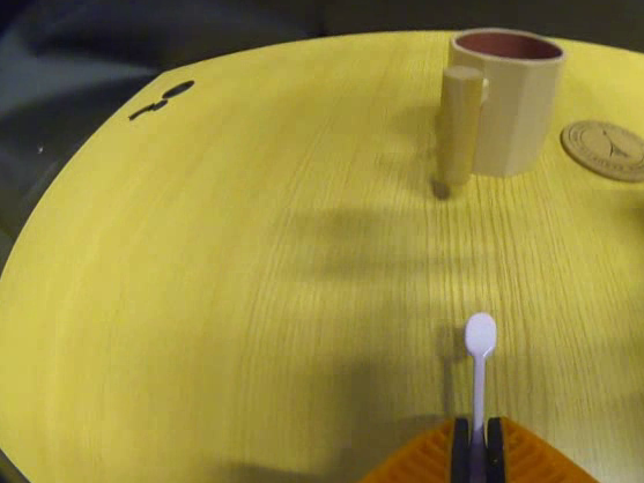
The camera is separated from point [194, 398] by seven inches.
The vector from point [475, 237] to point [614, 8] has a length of eighteen inches.
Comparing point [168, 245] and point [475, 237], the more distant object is point [168, 245].
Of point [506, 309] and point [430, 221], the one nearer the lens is point [506, 309].
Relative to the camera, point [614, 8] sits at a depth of twelve inches.
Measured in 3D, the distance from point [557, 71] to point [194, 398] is eleven inches.
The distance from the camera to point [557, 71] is six inches.
